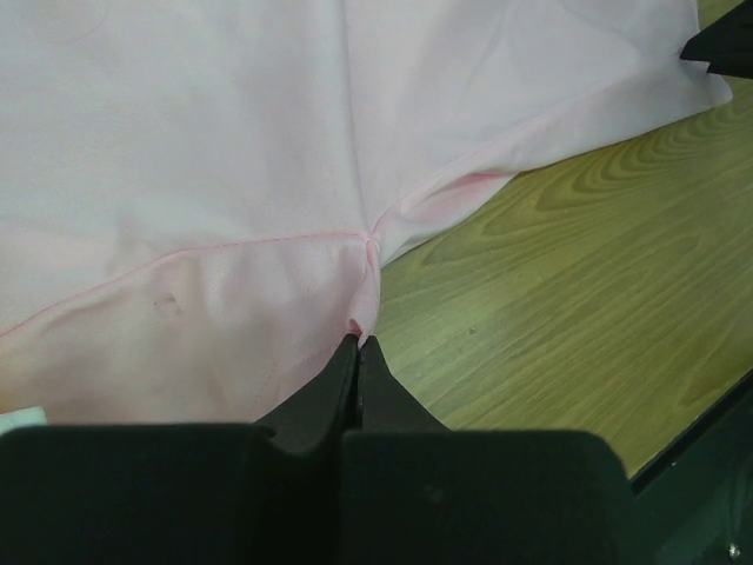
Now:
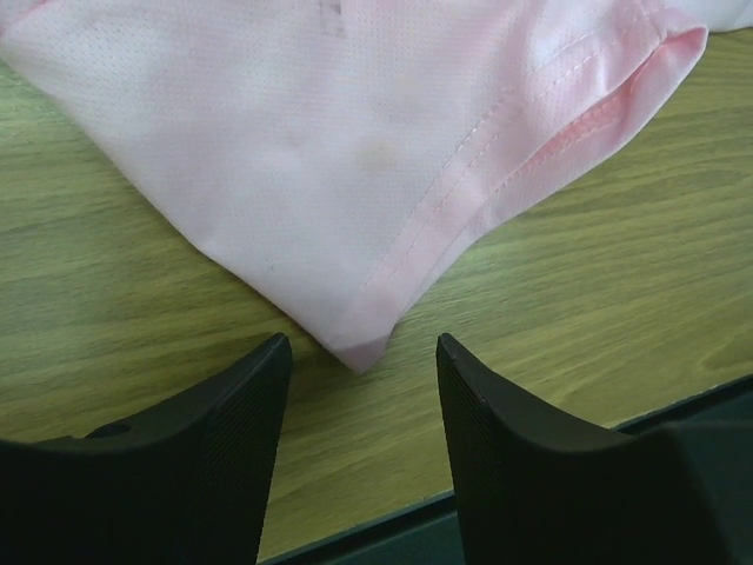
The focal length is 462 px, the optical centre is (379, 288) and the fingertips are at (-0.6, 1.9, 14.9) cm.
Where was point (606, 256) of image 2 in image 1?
[577, 359]
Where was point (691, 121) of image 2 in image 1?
[593, 257]
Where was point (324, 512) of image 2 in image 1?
out of view
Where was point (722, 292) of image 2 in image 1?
[668, 350]
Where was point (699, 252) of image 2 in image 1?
[638, 331]
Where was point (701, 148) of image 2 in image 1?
[608, 269]
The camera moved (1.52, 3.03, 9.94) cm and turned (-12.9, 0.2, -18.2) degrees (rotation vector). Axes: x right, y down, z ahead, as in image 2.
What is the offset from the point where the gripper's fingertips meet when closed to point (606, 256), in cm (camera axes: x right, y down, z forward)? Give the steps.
In image 1: (577, 359)
Lens distortion: small
Corrected for the turn = (577, 359) rotated by (12.9, -0.2, 18.2) degrees = (555, 313)
Shift in y = 313 - 256 = 57 px
Pixels from centre = 313 - 288 = 25 px
Depth = (focal length × move down - pixels from centre × move ahead) / shift = (462 × 3.03 - 25 × 9.94) / 57 = (1399.86 - 248.5) / 57 = 1151.36 / 57 = 20.2 cm
Right of the camera = (x - centre x) × depth / focal length = (606 - 379) × 20.2 / 462 = 9.9 cm
Down from the camera = (y - centre y) × depth / focal length = (256 - 288) × 20.2 / 462 = -1.4 cm
From the fingertips = (right, down, depth) - fingertips = (9.9, -1.4, 20.2) - (-0.6, 1.9, 14.9) = (10.5, -3.3, 5.3) cm
Between the fingers? no
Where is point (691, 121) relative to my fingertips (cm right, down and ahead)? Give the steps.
In image 1: (593, 257)
Lens distortion: small
Corrected for the turn = (593, 257) rotated by (12.9, -0.2, 18.2) degrees = (612, 222)
Shift in y = 222 - 121 = 101 px
Pixels from centre = 222 - 288 = -66 px
Depth = (focal length × move down - pixels from centre × move ahead) / shift = (462 × 3.03 - (-66) × 9.94) / 101 = (1399.86 - (-656.04)) / 101 = 2055.9 / 101 = 20.4 cm
Right of the camera ≈ 14.0 cm
Down from the camera ≈ -7.4 cm
From the fingertips = (right, down, depth) - fingertips = (14.0, -7.4, 20.4) - (-0.6, 1.9, 14.9) = (14.6, -9.3, 5.5) cm
Between the fingers? no
